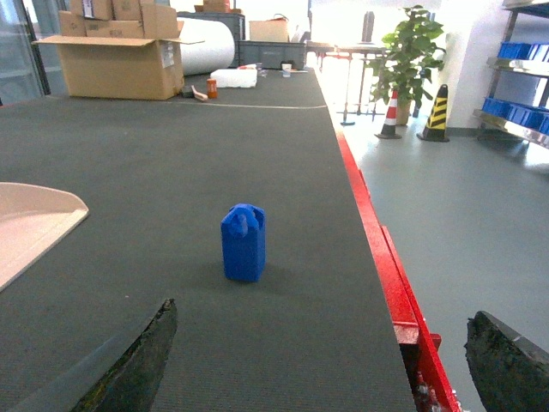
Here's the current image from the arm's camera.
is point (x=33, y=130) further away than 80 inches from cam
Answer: No
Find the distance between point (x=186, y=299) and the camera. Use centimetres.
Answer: It's about 39.8 centimetres away.
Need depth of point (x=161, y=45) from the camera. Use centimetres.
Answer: Estimated at 140.5 centimetres.
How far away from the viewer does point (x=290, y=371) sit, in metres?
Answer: Approximately 0.317 metres.
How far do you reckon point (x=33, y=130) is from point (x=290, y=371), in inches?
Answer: Best guess: 43.6 inches.
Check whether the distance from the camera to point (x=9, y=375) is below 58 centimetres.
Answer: Yes
